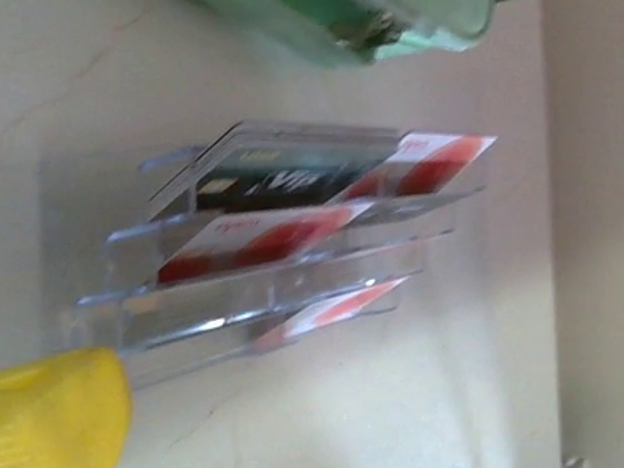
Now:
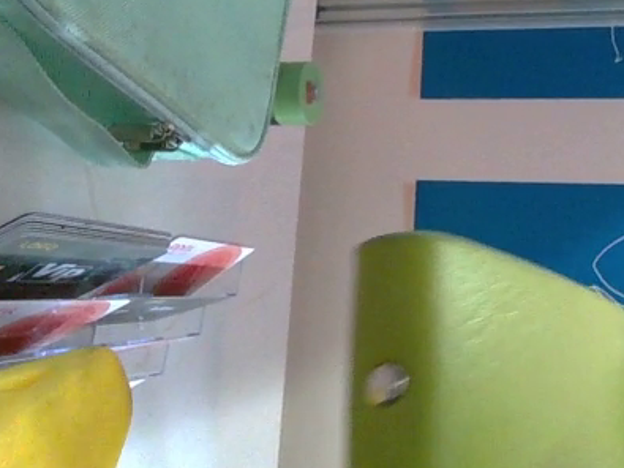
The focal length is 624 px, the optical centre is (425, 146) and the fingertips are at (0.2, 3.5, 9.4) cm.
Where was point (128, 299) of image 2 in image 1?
[371, 202]
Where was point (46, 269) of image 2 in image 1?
[279, 179]
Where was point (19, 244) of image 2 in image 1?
[240, 155]
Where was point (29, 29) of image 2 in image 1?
out of view
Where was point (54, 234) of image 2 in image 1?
[270, 143]
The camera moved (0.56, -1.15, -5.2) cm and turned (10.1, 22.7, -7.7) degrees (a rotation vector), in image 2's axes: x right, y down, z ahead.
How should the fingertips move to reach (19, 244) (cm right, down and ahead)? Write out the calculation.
Match in image 1: (240, 155)
Lens distortion: small
Corrected for the turn = (240, 155) rotated by (-10.1, -22.7, 7.7) degrees = (-98, 232)
Parallax in x = -98 - 19 = -117 px
Pixels from centre = -98 - 425 = -523 px
Depth = (focal length * move right - pixels from centre * move ahead) / parallax = (624 * 0.56 - (-523) * (-5.2)) / (-117) = (349.44 - 2719.6) / (-117) = -2370.16 / (-117) = 20.3 cm
Right of the camera: about -13.4 cm
Down from the camera: about 3.2 cm
Offset = (right, down, depth) - fingertips = (-13.4, 3.2, 20.3) - (0.2, 3.5, 9.4) = (-13.6, -0.3, 10.9) cm
Between the fingers? no
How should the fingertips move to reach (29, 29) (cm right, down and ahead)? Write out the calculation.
Match in image 1: out of view, so can't triangulate
Estimated depth: about 25.6 cm
Right of the camera: about -16.5 cm
Down from the camera: about -4.9 cm
Offset = (right, down, depth) - fingertips = (-16.5, -4.9, 25.6) - (0.2, 3.5, 9.4) = (-16.7, -8.4, 16.2) cm
Between the fingers? no
